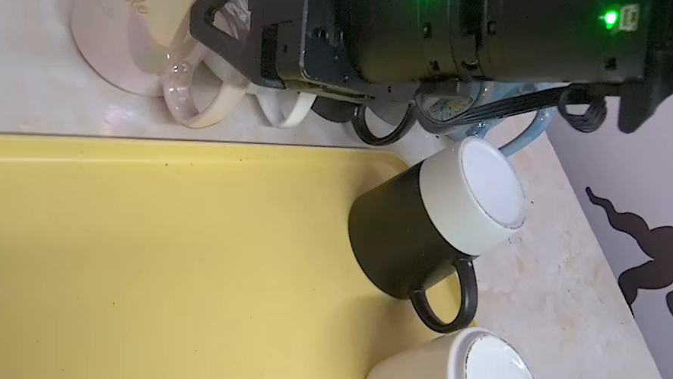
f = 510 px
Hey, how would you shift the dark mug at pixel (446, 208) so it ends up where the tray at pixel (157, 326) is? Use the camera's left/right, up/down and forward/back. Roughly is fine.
left by 179 millimeters, then down by 64 millimeters, then back by 52 millimeters

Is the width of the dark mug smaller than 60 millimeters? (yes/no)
no

